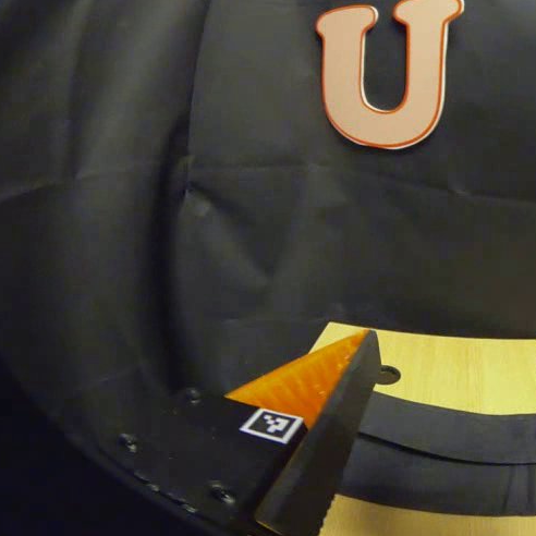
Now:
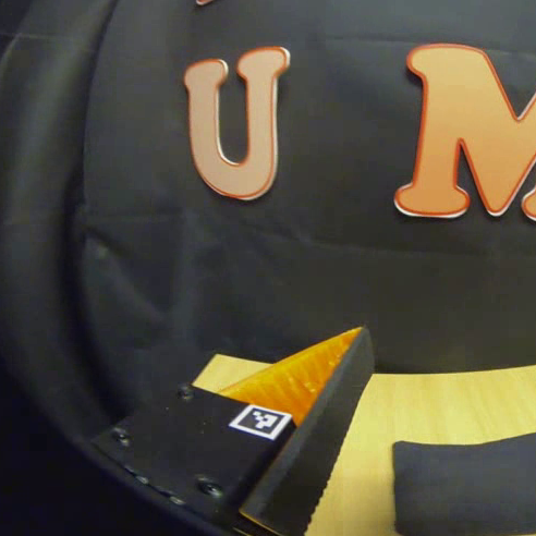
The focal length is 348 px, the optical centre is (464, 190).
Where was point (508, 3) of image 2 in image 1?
out of view
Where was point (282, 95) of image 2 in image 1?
[452, 41]
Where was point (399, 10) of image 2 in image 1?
out of view
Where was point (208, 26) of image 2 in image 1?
out of view
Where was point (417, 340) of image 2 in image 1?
out of view
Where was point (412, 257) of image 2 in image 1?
out of view
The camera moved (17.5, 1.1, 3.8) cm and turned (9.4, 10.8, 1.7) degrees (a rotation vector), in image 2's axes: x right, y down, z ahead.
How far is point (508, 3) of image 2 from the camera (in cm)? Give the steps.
Same point in image 1: out of view, so can't triangulate
Depth by eye ≈ 51.2 cm
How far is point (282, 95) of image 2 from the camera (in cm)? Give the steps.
Same point in image 1: (452, 41)
Lens distortion: too large to triangulate
Depth by eye ≈ 49.5 cm
